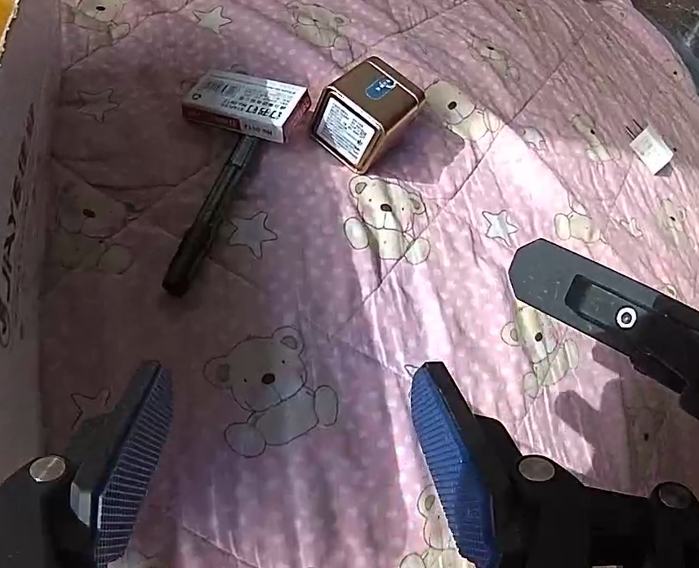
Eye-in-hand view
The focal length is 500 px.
**Tell which is farther away: the surface at x=496, y=255 or the surface at x=324, y=301.**
surface at x=496, y=255

**I want to know how far the surface at x=625, y=187 is from the camera. (in millimeters) No need to be exact. Just the number.**
426

**Does the surface at x=568, y=186 appear closer to the camera than the surface at x=351, y=300 in this picture? Answer yes or no.**
No

**How much is the distance from the surface at x=496, y=255 to the surface at x=324, y=301? (in millimeters) No need to be exact. Just the number.**
131

